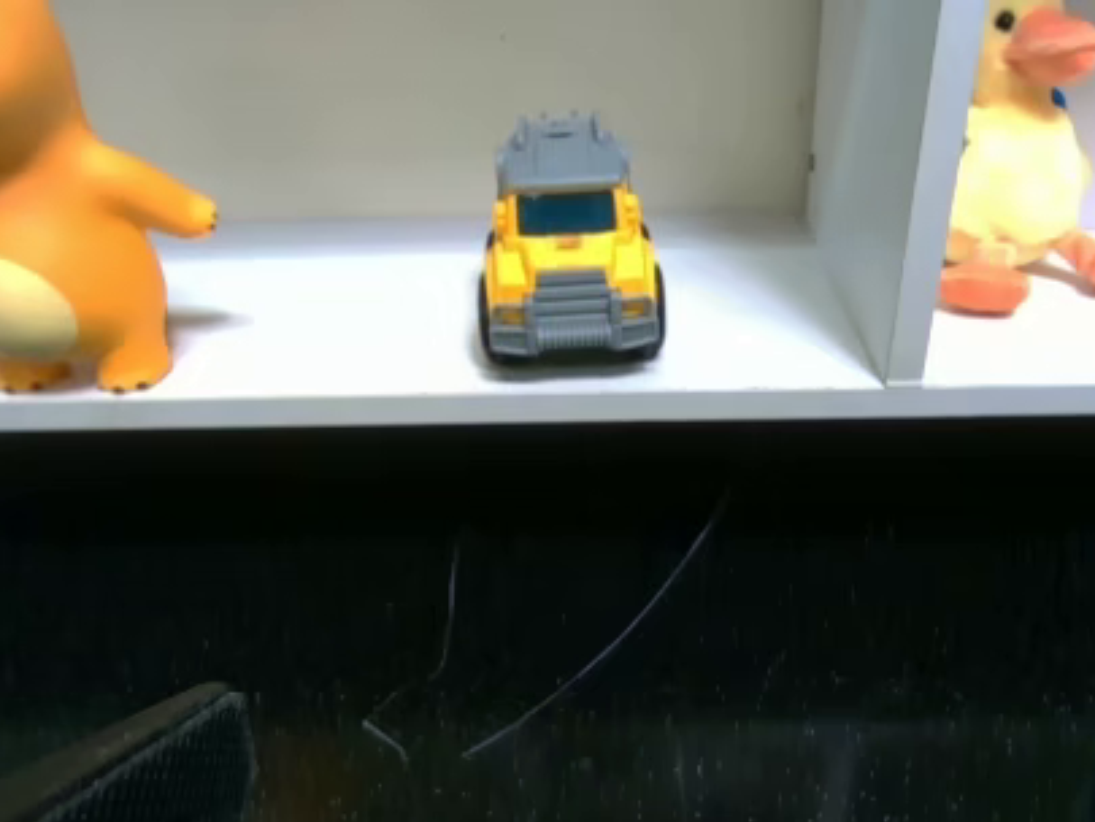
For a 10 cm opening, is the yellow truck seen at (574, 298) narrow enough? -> Yes
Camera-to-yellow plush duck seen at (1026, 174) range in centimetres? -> 33.4
